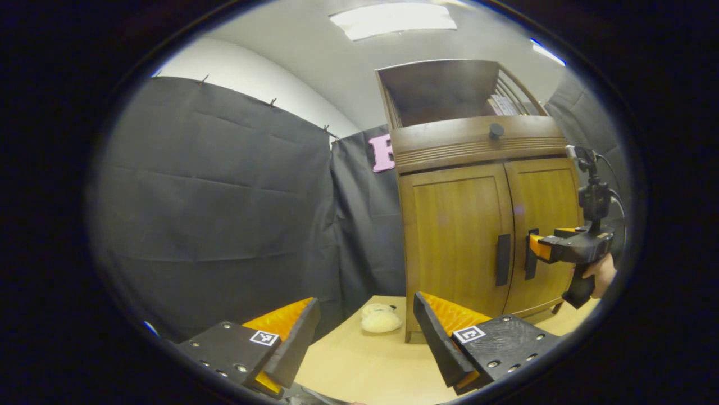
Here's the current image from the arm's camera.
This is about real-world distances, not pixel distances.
how far apart the point at <469, 266> and the point at <483, 306>
Round it.
Estimated: 5 in.
I'm trying to tell which is farther from the camera, the point at <313, 316> or the point at <477, 158>.
The more distant is the point at <477, 158>.
Of the point at <483, 306> and the point at <206, 167>, which lies nearer to the camera?
I'd say the point at <483, 306>.
From the point at <206, 167>, how far is the point at <498, 238>? Round it.
Just about 33 in.
Estimate, in the real 3D scene, the distance from the point at <477, 158> to the point at <301, 323>. Round it.
About 15 in, straight-line.
Does the camera see the point at <498, 238> from a shorter distance than the point at <301, 323>?
Nope.
The point at <469, 266> — depth? Round it.
11 in or so.
